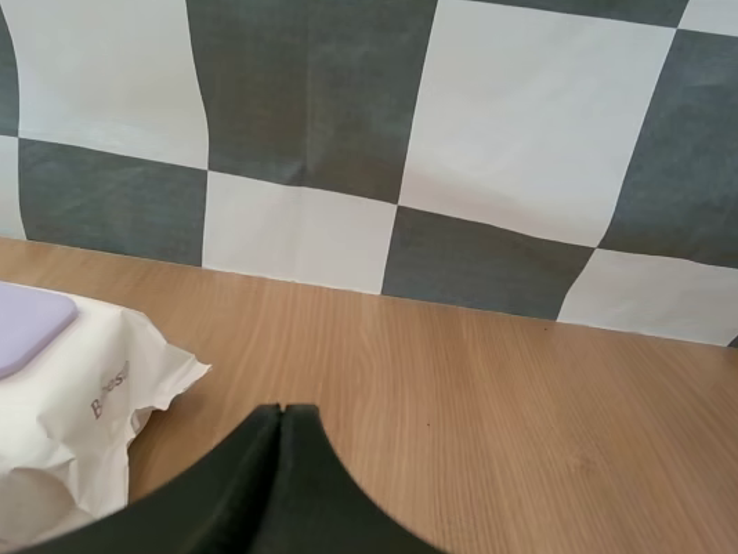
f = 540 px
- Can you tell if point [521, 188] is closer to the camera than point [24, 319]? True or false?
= false
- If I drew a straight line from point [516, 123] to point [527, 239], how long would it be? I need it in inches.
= 3.8
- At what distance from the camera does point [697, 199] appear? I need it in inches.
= 15.7
